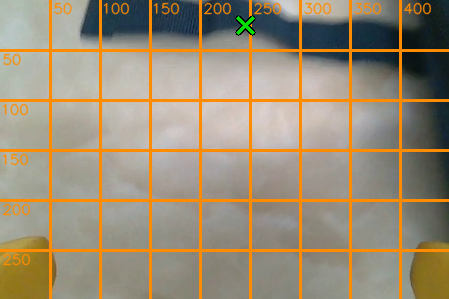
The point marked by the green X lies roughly 10.5 centimeters from the fingertips.
